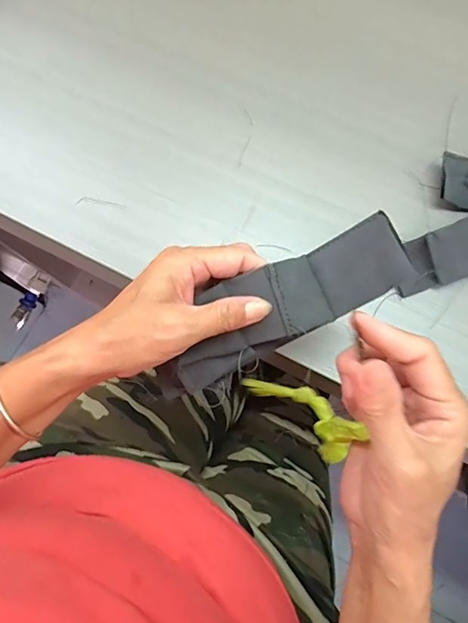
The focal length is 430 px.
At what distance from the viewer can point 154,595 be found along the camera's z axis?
0.817ft

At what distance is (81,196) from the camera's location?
0.391 meters

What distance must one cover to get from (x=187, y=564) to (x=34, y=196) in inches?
13.04

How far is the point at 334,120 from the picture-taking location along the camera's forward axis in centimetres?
40.4

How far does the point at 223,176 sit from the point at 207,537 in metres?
0.298

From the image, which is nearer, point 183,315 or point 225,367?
point 183,315

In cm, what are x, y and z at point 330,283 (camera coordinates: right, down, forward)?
(6.0, -1.7, 26.5)

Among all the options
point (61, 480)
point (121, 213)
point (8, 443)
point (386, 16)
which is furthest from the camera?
point (386, 16)

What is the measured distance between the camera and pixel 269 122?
0.401m

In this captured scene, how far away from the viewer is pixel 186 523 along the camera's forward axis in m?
0.310

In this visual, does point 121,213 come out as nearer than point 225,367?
No

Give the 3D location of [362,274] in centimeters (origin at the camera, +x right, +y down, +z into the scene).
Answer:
(7.7, -2.2, 25.6)

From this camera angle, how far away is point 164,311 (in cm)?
24.2

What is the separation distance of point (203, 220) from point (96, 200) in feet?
0.331

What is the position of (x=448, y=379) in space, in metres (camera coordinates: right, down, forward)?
(0.111, 0.035, 0.221)

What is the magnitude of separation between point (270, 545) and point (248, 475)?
7.2 cm

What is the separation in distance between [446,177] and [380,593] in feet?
1.039

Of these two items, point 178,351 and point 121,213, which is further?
point 121,213

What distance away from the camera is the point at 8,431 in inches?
10.44

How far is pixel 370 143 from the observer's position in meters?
0.400

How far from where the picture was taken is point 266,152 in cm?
39.6

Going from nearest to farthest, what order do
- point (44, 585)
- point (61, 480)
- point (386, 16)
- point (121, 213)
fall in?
1. point (44, 585)
2. point (61, 480)
3. point (121, 213)
4. point (386, 16)

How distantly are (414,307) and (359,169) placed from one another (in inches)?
5.41
